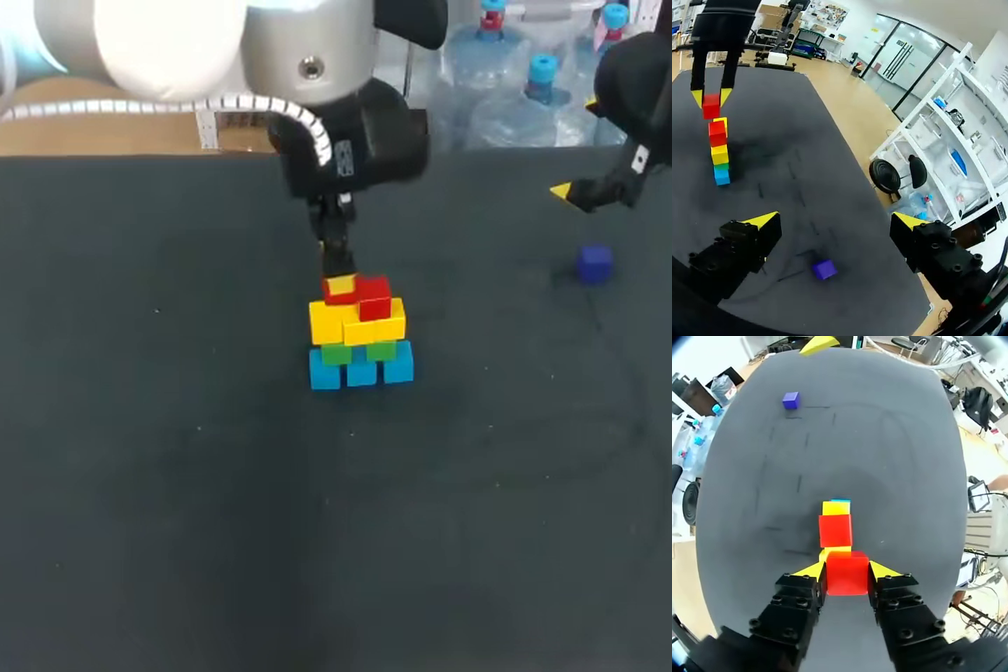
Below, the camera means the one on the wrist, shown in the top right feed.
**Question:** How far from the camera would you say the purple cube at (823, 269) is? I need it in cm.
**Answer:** 22.5 centimetres

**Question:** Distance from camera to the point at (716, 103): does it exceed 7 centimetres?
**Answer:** yep

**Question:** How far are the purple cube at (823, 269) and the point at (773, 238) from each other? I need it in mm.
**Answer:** 196 millimetres

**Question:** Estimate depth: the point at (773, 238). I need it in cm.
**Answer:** 8.3 centimetres

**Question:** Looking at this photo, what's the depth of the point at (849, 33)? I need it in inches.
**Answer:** 104.1 inches

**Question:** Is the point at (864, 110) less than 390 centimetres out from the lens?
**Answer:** yep

